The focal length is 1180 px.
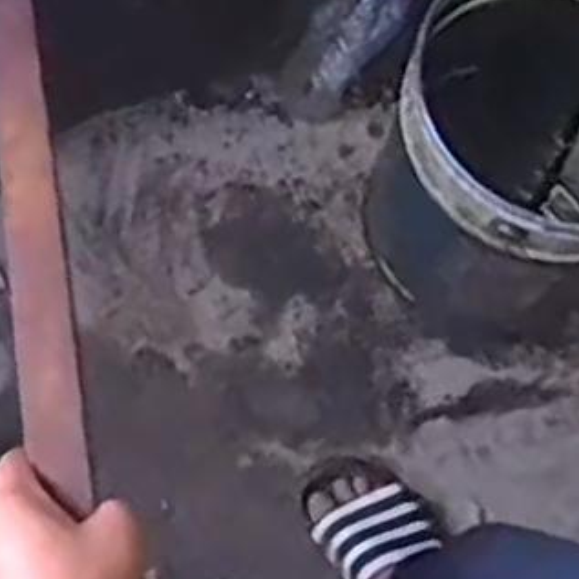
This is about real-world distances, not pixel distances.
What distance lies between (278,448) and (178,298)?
8.43 inches

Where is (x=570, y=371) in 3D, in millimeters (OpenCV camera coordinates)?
(328, 93, 1463)

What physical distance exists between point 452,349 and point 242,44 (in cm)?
45.2

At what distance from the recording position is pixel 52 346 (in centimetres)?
66.6

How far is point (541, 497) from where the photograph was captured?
58.61 inches

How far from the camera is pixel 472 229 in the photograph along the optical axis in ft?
3.744

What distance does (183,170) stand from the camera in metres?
1.487

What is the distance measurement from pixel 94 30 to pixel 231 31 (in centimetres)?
17.2

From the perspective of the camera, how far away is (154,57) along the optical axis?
1.462 m

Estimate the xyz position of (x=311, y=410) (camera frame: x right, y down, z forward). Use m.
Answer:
(0.024, 0.141, 1.444)

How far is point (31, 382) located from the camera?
2.137 feet

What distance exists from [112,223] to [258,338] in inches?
9.09

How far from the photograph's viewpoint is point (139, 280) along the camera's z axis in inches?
57.33

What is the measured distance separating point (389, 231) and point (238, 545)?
1.345 ft

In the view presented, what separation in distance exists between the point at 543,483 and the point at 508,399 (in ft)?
0.354

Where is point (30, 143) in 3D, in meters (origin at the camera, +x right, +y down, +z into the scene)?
(-0.160, -0.089, 0.711)

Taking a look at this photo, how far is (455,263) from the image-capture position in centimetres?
143.5

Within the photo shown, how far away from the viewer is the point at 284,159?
4.920ft
